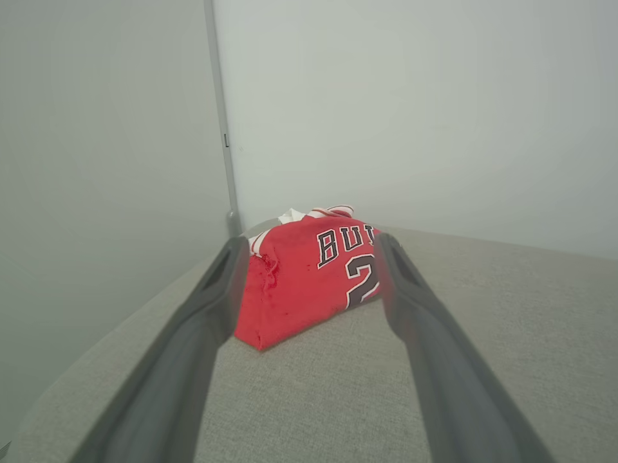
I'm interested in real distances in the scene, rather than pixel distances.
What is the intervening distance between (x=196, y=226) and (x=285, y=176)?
0.258 m

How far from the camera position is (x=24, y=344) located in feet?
1.603

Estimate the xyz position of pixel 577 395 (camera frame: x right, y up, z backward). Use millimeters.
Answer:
(214, -132, -236)

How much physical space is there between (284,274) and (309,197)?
1.531 feet

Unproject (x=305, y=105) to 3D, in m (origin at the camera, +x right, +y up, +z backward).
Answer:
(-0.008, 0.299, -0.738)

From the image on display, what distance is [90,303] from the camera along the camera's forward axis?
0.582 metres

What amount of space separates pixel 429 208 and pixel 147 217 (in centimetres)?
61.4

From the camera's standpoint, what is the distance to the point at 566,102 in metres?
0.534

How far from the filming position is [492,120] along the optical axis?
59.6cm

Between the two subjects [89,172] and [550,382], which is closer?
[550,382]

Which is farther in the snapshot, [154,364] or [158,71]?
[158,71]

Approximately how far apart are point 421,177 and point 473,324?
0.451m

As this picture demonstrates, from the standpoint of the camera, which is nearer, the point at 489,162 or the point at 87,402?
the point at 87,402

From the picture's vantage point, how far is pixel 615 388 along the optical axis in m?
0.236

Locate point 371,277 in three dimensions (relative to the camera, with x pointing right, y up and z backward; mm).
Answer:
(71, -53, -360)

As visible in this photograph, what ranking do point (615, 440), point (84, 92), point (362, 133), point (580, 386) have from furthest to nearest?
point (362, 133) > point (84, 92) > point (580, 386) > point (615, 440)

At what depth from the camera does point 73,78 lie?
489 millimetres

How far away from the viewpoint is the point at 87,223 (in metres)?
0.553

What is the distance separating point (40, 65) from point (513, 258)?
28.54 inches

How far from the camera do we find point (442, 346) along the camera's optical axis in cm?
6.2

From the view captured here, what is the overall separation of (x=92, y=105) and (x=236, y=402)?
0.528 metres

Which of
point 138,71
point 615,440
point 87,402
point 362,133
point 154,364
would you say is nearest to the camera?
point 154,364

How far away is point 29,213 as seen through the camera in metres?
0.470
